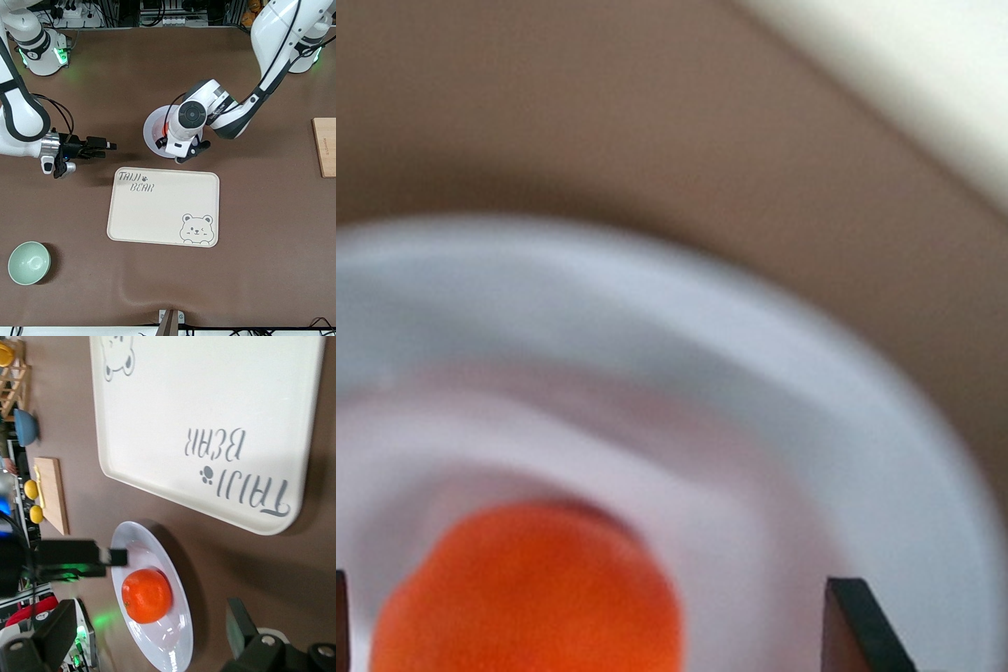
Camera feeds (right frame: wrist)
The gap between the jaw tips and the orange @ (524,654) is about 15 millimetres.
